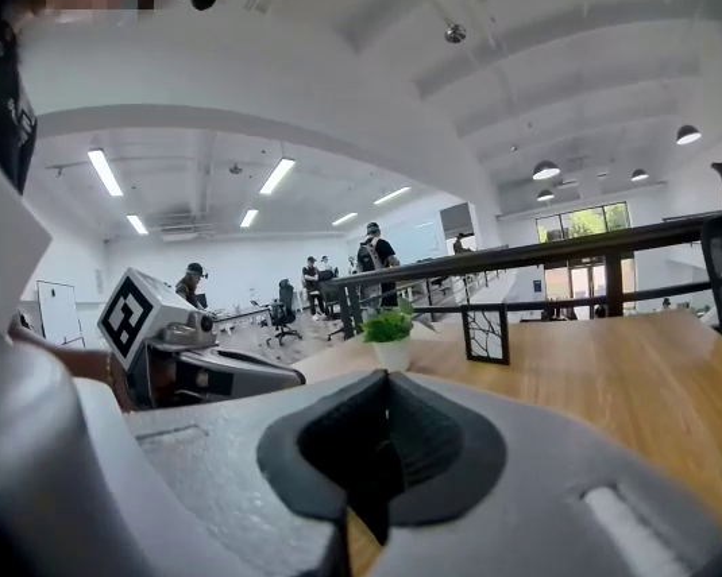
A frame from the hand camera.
Out of pixel 342,95 and pixel 482,140, which is closer in? -> pixel 342,95
quick q: pixel 321,215 under 50 feet from the cam? (yes/no) -> Yes
what depth is pixel 350,93 at
Measure in feet. -> 5.1
Which of pixel 544,182 and pixel 452,182 is at the front, depth-wise? -> pixel 452,182
How much distance separates the camera from pixel 231,240? Measure in feet. -> 17.7
